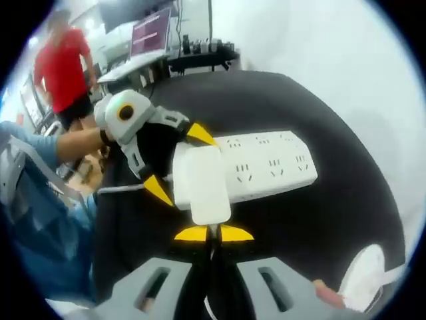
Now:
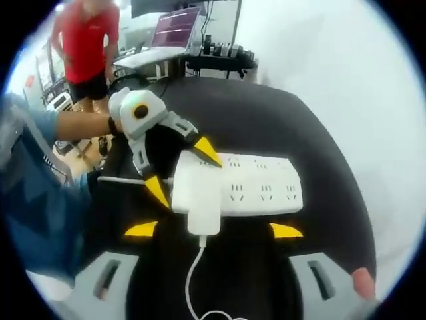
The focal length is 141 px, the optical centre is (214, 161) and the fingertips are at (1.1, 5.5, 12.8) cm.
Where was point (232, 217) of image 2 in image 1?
[244, 202]
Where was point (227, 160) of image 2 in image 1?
[226, 142]
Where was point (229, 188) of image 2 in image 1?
[234, 170]
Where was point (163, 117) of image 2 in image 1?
[151, 114]
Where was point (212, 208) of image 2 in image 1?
[219, 194]
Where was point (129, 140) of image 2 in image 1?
[121, 146]
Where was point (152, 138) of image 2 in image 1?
[144, 138]
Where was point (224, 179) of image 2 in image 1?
[227, 162]
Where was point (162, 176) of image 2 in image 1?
[161, 174]
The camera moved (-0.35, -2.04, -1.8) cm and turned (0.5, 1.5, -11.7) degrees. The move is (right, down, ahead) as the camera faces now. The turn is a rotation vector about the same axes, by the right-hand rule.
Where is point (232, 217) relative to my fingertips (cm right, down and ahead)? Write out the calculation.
Same point in image 1: (244, 202)
Lens distortion: small
Corrected for the turn = (244, 202) rotated by (-0.5, -1.5, 11.7) degrees = (231, 208)
Parallax in y = 208 - 217 = -9 px, too small to triangulate
Depth: about 19.4 cm
Right of the camera: about 2.7 cm
Down from the camera: about 8.2 cm
From the fingertips = (right, down, depth) - fingertips = (2.7, 8.2, 19.4) - (1.1, 5.5, 12.8) = (1.6, 2.7, 6.6) cm
Would closing now pinch that exact spot? no
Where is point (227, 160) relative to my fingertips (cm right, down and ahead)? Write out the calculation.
Same point in image 1: (226, 142)
Lens distortion: small
Corrected for the turn = (226, 142) rotated by (-0.5, -1.5, 11.7) degrees = (226, 146)
Parallax in y = 146 - 160 = -14 px
Pixels from centre = 146 - 161 = -15 px
Depth = (focal length * move down - pixels from centre * move ahead) / parallax = (141 * (-2.04) - (-15) * (-1.8)) / (-14) = (-287.64 - 27) / (-14) = -314.64 / (-14) = 22.5 cm
Right of the camera = (x - centre x) * depth / focal length = (227 - 214) * 22.5 / 141 = 2.1 cm
Down from the camera = (y - centre y) * depth / focal length = (160 - 161) * 22.5 / 141 = -0.2 cm
From the fingertips = (right, down, depth) - fingertips = (2.1, -0.2, 22.5) - (1.1, 5.5, 12.8) = (1.0, -5.7, 9.7) cm
Would closing now pinch that exact spot? no
